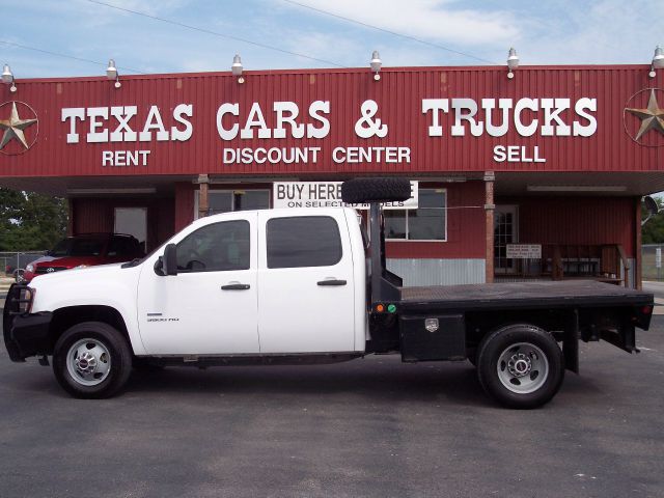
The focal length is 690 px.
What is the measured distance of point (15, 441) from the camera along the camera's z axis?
18.7 ft

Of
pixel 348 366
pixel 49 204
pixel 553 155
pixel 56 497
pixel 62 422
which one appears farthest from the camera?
pixel 49 204

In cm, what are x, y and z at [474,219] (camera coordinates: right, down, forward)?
(371, -77, 1798)

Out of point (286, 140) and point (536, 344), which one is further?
point (286, 140)

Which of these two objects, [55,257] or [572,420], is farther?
[55,257]

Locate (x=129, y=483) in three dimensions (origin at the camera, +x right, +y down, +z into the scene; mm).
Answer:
(-1367, 1584, 4664)

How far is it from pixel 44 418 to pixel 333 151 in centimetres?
1122

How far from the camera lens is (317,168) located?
16656 millimetres

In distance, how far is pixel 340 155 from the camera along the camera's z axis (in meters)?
16.6

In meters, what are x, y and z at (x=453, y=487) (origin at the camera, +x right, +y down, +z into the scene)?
(0.81, 1.58, 4.60)

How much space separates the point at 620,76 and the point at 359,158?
248 inches

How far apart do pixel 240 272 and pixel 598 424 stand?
360cm

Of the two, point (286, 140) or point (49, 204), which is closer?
point (286, 140)

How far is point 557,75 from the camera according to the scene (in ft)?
52.9

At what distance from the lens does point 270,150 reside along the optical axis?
55.0 feet

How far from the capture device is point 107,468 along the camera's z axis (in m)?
4.99

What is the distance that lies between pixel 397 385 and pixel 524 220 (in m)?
14.4

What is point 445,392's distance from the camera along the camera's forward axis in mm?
7434

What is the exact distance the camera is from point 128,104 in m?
17.1

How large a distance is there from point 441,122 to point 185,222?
7.49m

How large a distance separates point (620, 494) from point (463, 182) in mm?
13838

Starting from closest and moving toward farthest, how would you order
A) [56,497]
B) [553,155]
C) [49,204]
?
[56,497], [553,155], [49,204]

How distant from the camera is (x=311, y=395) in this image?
729cm
